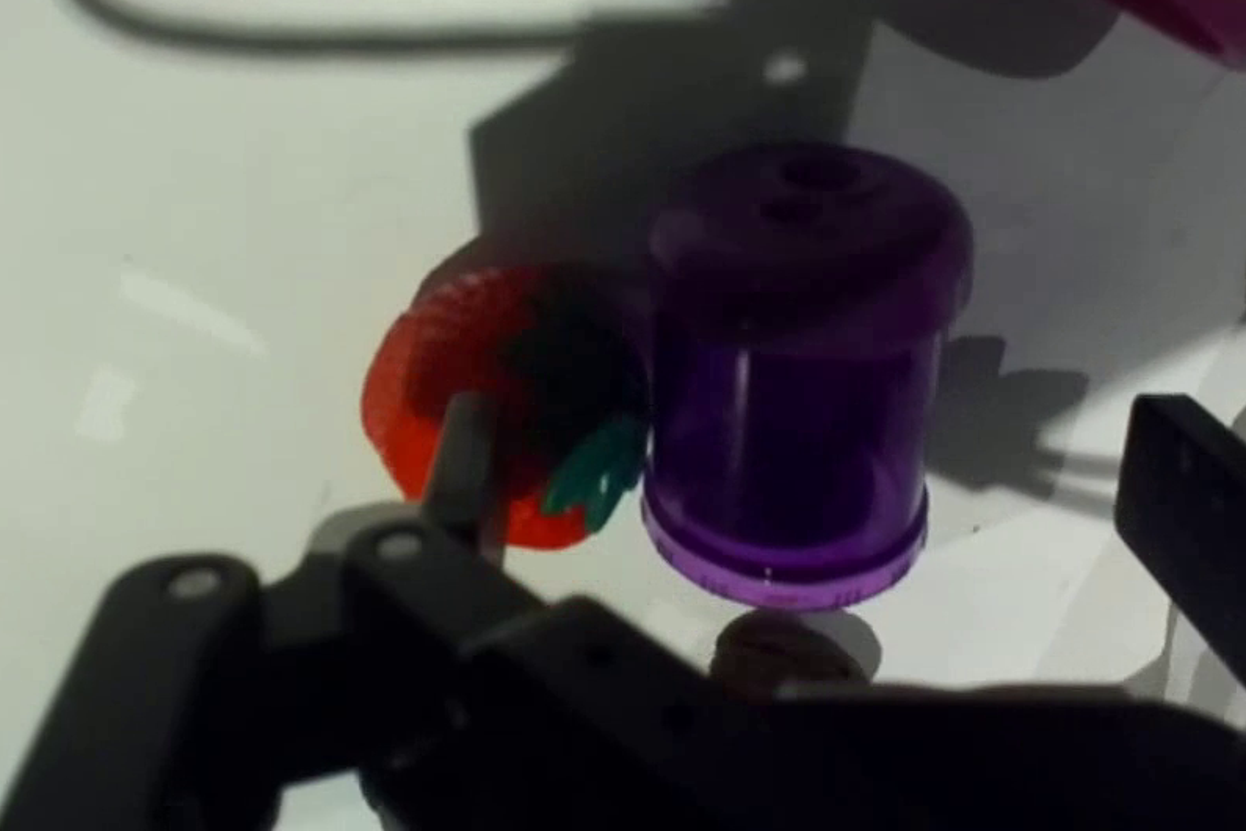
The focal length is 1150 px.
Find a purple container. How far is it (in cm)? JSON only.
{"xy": [809, 237], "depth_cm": 15.0}
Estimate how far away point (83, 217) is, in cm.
19.8
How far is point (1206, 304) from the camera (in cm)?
19.1
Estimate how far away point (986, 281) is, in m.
0.19
